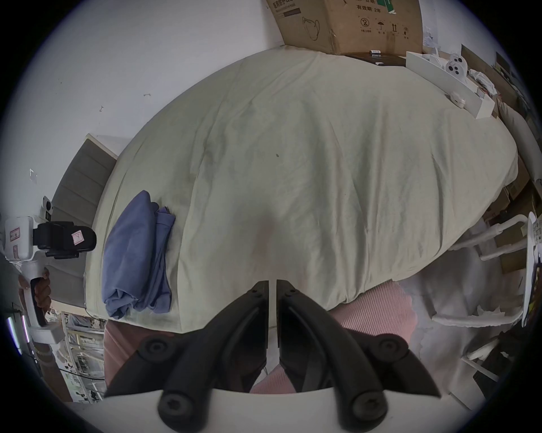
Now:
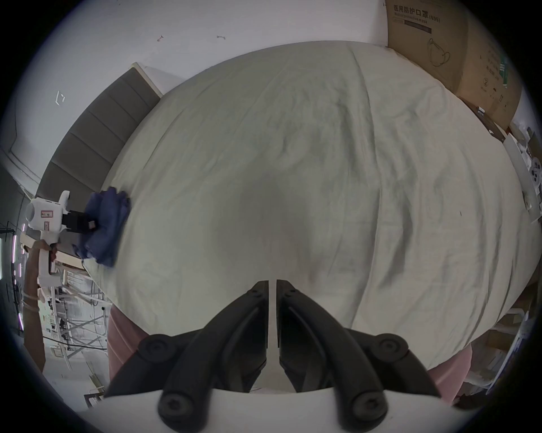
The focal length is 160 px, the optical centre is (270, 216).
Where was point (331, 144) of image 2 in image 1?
[183, 162]
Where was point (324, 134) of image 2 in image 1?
[182, 157]
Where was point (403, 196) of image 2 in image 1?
[214, 171]
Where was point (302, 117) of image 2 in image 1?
[175, 151]
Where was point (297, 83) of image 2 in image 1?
[183, 123]
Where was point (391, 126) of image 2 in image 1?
[225, 125]
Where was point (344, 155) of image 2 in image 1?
[187, 165]
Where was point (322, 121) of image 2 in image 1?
[184, 148]
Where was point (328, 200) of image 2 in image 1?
[174, 196]
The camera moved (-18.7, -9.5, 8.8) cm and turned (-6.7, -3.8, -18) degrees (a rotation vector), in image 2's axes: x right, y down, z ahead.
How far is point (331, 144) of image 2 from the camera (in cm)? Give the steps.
In image 1: (183, 162)
Lens distortion: too large to triangulate
Estimated depth ≈ 18.3 cm
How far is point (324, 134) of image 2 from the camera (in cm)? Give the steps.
In image 1: (182, 157)
Lens distortion: too large to triangulate
Estimated depth ≈ 19.2 cm
